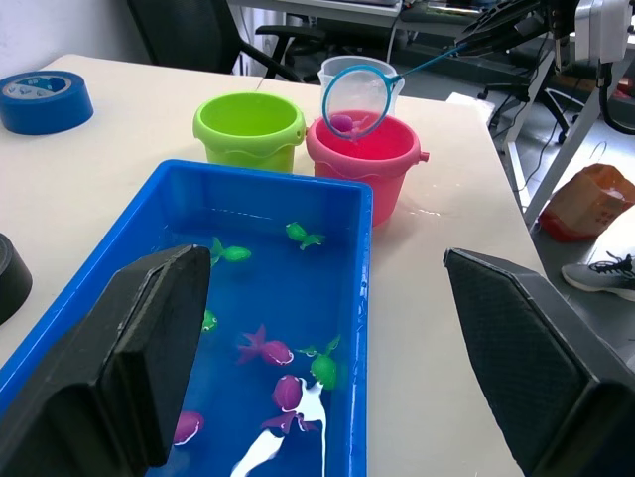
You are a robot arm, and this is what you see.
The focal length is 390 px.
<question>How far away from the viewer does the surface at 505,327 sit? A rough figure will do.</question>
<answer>7cm</answer>
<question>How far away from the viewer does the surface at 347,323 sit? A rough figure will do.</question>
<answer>26cm</answer>
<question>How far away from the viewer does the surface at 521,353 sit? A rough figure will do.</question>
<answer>7cm</answer>
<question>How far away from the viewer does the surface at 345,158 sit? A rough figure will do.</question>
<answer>38cm</answer>
